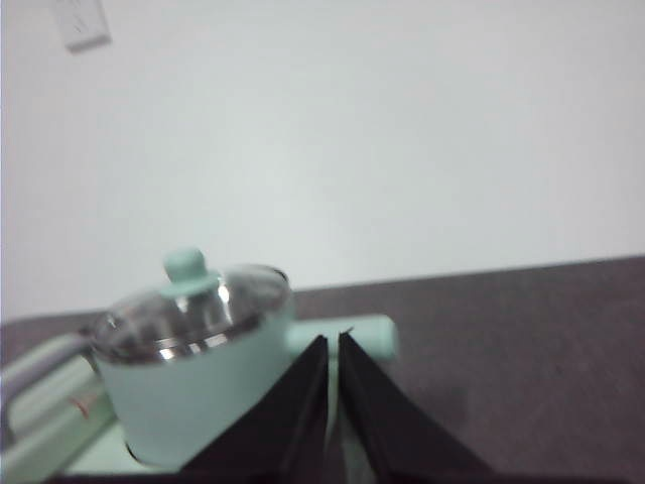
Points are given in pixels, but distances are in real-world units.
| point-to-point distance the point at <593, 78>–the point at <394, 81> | 27.5 cm |
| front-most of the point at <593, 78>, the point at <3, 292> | the point at <593, 78> |
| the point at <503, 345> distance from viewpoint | 50.6 cm |
